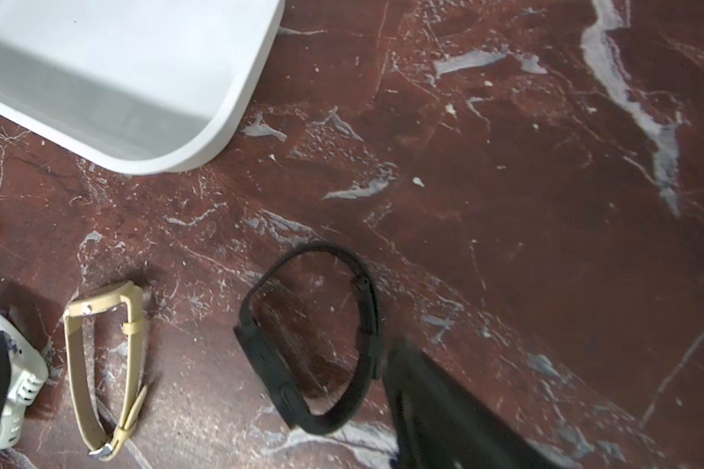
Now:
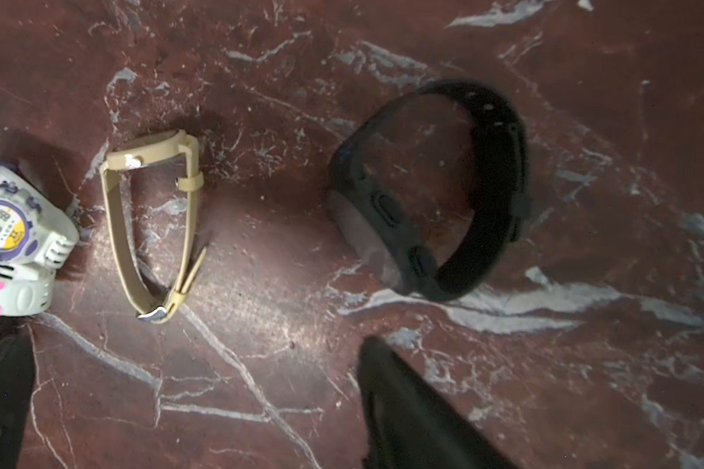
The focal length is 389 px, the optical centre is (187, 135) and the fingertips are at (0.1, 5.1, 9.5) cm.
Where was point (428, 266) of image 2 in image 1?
[296, 404]
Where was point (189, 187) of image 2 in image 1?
[130, 331]
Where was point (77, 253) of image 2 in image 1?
[46, 391]
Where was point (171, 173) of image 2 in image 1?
[122, 318]
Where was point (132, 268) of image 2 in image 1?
[89, 407]
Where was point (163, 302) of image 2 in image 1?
[110, 439]
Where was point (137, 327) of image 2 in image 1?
[92, 467]
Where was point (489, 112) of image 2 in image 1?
[352, 269]
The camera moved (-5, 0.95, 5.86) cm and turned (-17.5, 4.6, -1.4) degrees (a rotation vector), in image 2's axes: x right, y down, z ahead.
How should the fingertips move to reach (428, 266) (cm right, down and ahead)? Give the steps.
Match in image 1: (296, 404)
Lens distortion: small
With the camera's turn undone = (296, 404) rotated by (17.5, -4.6, 1.4) degrees = (246, 254)
Disparity in x = 246 - 428 = -182 px
Pixels from centre = 246 - 187 = 59 px
Depth = (focal length * move right - pixels from centre * move ahead) / disparity = (389 * (-5) - 59 * 5.86) / (-182) = (-1945 - 345.74) / (-182) = -2290.74 / (-182) = 12.6 cm
Right of the camera ~ 7.8 cm
Down from the camera ~ 4.0 cm
From the fingertips = (right, down, depth) - fingertips = (7.8, 4.0, 12.6) - (0.1, 5.1, 9.5) = (7.7, -1.1, 3.1) cm
Would closing now pinch that exact spot? no
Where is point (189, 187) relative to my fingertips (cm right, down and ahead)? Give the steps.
Match in image 1: (130, 331)
Lens distortion: small
With the camera's turn undone = (130, 331) rotated by (17.5, -4.6, 1.4) degrees = (101, 198)
Disparity in x = 101 - 189 = -88 px
Pixels from centre = 101 - 187 = -86 px
Depth = (focal length * move right - pixels from centre * move ahead) / disparity = (389 * (-5) - (-86) * 5.86) / (-88) = (-1945 - (-503.96)) / (-88) = -1441.04 / (-88) = 16.4 cm
Right of the camera = (x - centre x) * depth / focal length = (189 - 187) * 16.4 / 389 = 0.1 cm
Down from the camera = (y - centre y) * depth / focal length = (187 - 135) * 16.4 / 389 = 2.2 cm
From the fingertips = (right, down, depth) - fingertips = (0.1, 2.2, 16.4) - (0.1, 5.1, 9.5) = (0.0, -2.9, 6.9) cm
Would closing now pinch that exact spot? no
